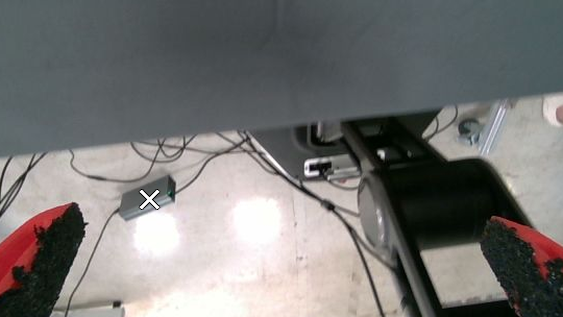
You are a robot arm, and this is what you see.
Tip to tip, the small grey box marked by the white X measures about 0.2 m.
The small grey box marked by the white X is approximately 0.1 m in width.
